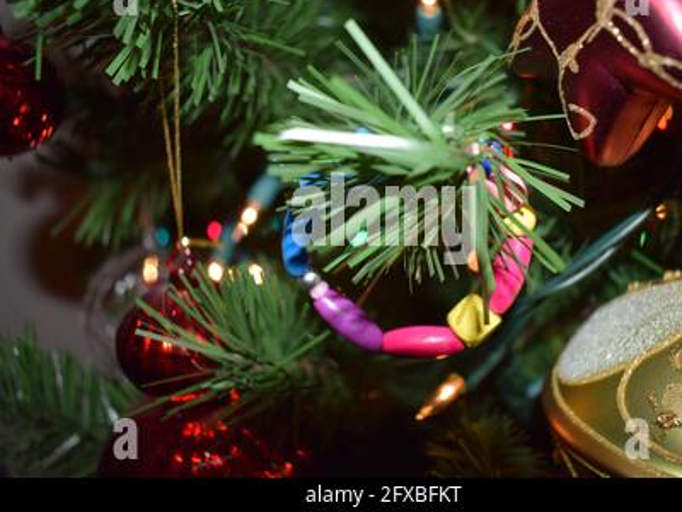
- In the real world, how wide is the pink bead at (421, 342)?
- 0.7cm.
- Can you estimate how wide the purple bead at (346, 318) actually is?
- 0.8cm.
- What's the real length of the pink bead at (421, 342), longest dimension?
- 2.0cm.
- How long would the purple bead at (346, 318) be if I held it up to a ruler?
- 2.2cm.
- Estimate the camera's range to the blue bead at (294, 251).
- 30.8cm.
